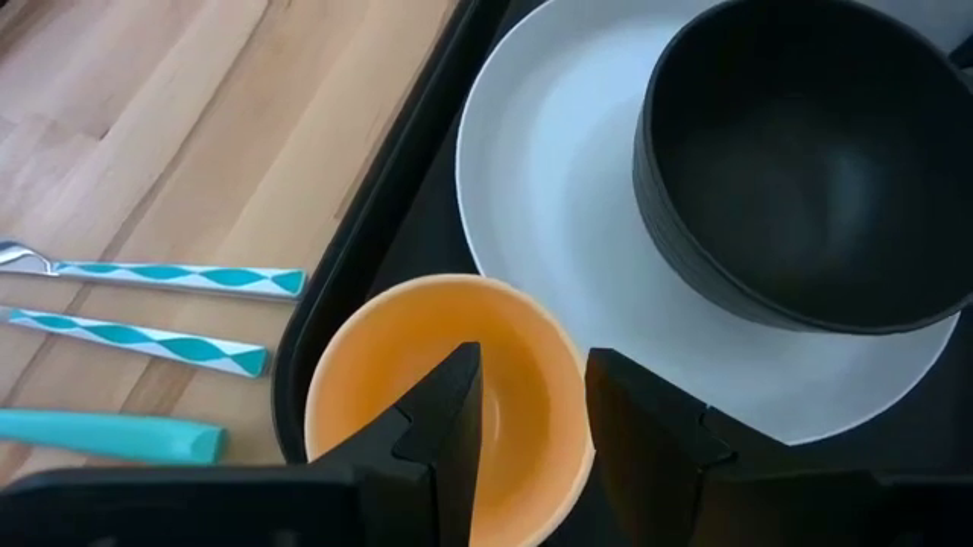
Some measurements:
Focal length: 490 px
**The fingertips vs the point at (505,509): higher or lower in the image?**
Higher

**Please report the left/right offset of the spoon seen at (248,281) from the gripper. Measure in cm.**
12.6 cm left

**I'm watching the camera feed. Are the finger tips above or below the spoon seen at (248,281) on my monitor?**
Below

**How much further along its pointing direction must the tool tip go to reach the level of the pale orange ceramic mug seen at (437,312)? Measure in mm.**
57 mm

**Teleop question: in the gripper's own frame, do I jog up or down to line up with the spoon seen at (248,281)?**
Down

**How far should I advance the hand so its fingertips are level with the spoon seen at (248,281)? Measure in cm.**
12.1 cm

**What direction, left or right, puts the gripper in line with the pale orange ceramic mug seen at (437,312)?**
Left

